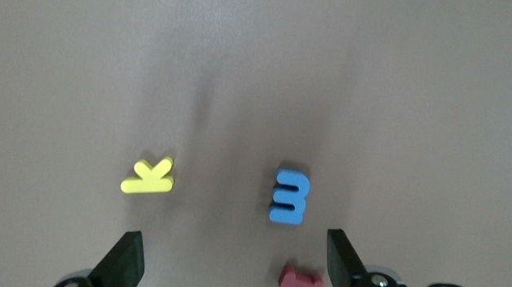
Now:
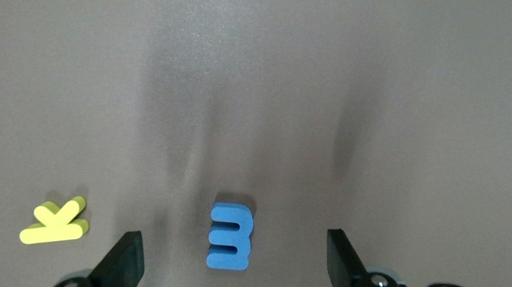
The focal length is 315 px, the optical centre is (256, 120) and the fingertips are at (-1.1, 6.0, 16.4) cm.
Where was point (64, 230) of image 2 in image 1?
[157, 183]
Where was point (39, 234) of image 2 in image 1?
[136, 185]
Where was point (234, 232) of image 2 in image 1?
[294, 193]
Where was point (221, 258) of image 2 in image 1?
[281, 213]
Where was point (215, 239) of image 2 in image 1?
[277, 198]
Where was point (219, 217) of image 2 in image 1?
[282, 180]
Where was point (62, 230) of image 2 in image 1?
[156, 183]
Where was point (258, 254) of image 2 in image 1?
[309, 212]
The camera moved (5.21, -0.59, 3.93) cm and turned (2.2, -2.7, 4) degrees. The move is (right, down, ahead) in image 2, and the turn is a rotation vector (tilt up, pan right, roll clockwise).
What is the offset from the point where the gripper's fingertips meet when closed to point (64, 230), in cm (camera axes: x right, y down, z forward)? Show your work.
Same point in image 1: (157, 183)
Lens distortion: small
Corrected for the turn = (157, 183) rotated by (-2.2, 2.7, -4) degrees = (177, 201)
Shift in x = 177 - 64 = 113 px
Pixels from centre = 177 - 256 = -79 px
Depth = (focal length · move right - pixels from centre · move ahead) / shift = (315 · 5.21 - (-79) · 3.93) / 113 = (1641.15 - (-310.47)) / 113 = 1951.62 / 113 = 17.3 cm
Right of the camera ≈ -10.7 cm
Down from the camera ≈ 6.1 cm
From the fingertips = (right, down, depth) - fingertips = (-10.7, 6.1, 17.3) - (-1.1, 6.0, 16.4) = (-9.6, 0.1, 0.9) cm
Would the fingertips close on that exact spot? no
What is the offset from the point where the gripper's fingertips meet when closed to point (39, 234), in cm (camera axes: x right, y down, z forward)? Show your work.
Same point in image 1: (136, 185)
Lens distortion: small
Corrected for the turn = (136, 185) rotated by (-2.2, 2.7, -4) degrees = (157, 204)
Shift in x = 157 - 39 = 118 px
Pixels from centre = 157 - 256 = -99 px
Depth = (focal length · move right - pixels from centre · move ahead) / shift = (315 · 5.21 - (-99) · 3.93) / 118 = (1641.15 - (-389.07)) / 118 = 2030.22 / 118 = 17.2 cm
Right of the camera ≈ -12.0 cm
Down from the camera ≈ 6.3 cm
From the fingertips = (right, down, depth) - fingertips = (-12.0, 6.3, 17.2) - (-1.1, 6.0, 16.4) = (-10.9, 0.3, 0.8) cm
Would the fingertips close on that exact spot? no
